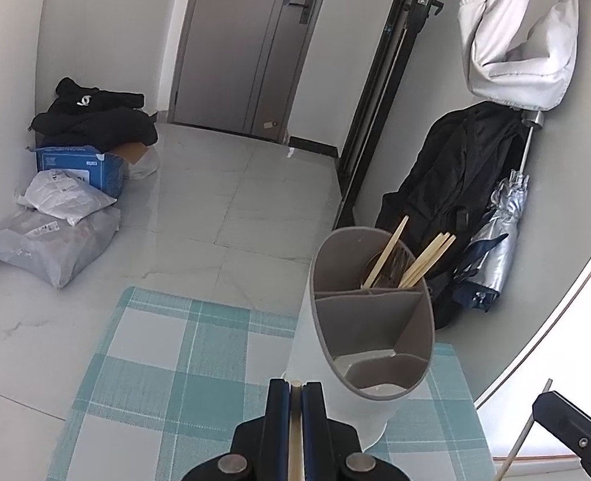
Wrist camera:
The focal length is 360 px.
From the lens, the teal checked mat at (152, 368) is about 31.8 cm away.
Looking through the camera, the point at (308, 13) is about 201.7 cm away.
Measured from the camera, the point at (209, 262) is 116.9 cm away.
